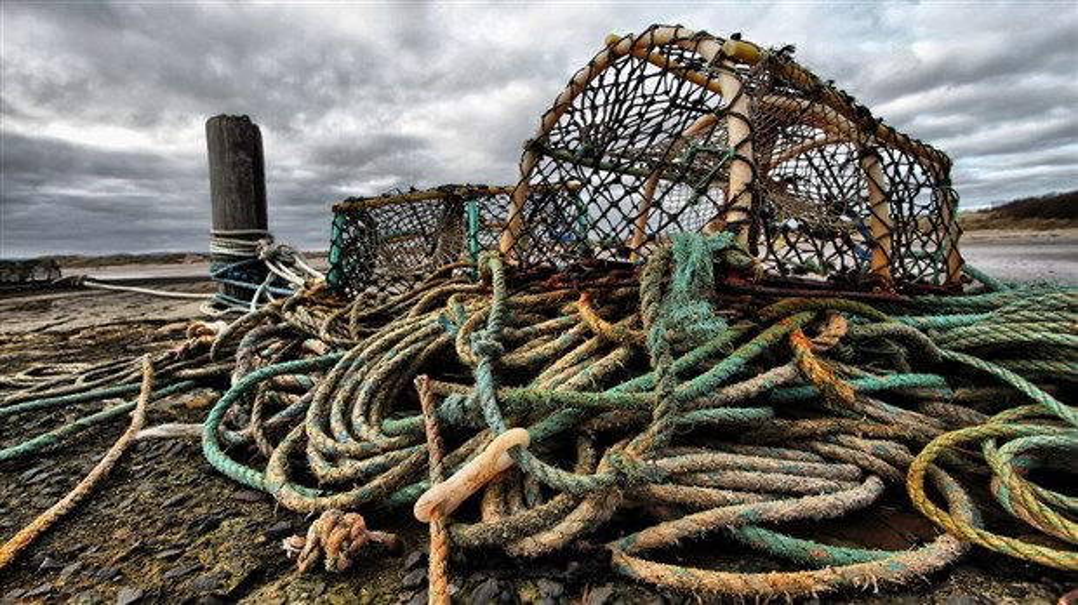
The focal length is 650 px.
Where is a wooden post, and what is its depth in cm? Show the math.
Position in the image: (237, 192)
Edge pixels: (233, 117), (242, 299)
Apparent size = √((242 - 233)² + (299 - 117)²) = 182 px
Actual size ≈ 63.8 cm
Depth = focal length × actual size / apparent size = 650 × 63.8 / 182 = 227.9 cm
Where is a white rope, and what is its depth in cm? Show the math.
Position in the image: (141, 291)
Edge pixels: (75, 282), (211, 298)
Apparent size = √((211 - 75)² + (298 - 282)²) = 137 px
Actual size ≈ 61.1 cm
Depth = focal length × actual size / apparent size = 650 × 61.1 / 137 = 289.9 cm
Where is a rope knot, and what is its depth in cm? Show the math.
Position in the image: (336, 541)
Edge pixels: (286, 551), (393, 534)
Apparent size = √((393 - 286)² + (551 - 534)²) = 108 px
Actual size ≈ 15.0 cm
Depth = focal length × actual size / apparent size = 650 × 15.0 / 108 = 90.3 cm
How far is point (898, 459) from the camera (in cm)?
97.5
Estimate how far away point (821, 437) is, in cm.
101.3
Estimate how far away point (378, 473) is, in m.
0.984
